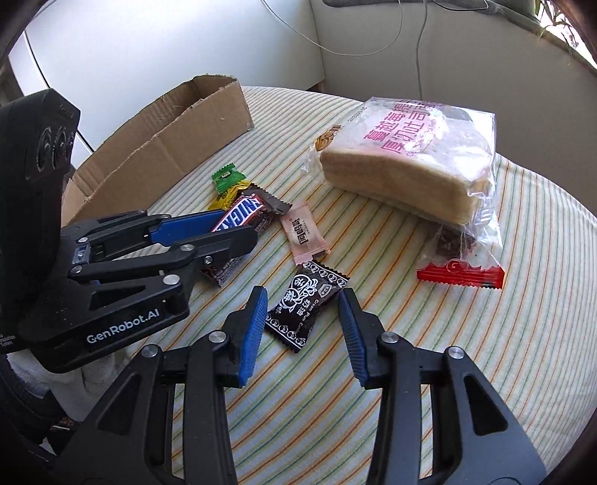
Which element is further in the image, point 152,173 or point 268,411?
point 152,173

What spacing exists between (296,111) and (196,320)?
0.236 metres

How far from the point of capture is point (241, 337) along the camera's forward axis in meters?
0.076

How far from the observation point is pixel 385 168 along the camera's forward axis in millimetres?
113

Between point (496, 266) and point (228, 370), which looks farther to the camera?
point (496, 266)

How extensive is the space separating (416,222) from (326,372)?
0.107m

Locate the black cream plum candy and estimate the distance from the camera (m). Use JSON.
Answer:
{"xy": [307, 305], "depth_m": 0.118}

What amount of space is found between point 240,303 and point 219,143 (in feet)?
0.565

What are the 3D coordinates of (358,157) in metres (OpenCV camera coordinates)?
(0.033, -0.045, 0.122)

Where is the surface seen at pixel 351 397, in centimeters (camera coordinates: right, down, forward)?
(2.6, 8.1, 9.3)

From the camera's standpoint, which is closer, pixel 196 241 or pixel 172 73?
pixel 196 241

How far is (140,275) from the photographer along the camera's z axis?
8.3cm

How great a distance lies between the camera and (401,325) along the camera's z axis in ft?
0.354

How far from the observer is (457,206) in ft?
0.291

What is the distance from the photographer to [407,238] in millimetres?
133

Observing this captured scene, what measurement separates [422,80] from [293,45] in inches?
12.94

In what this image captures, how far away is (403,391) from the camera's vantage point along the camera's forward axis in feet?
0.157

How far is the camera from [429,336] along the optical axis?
10.1cm
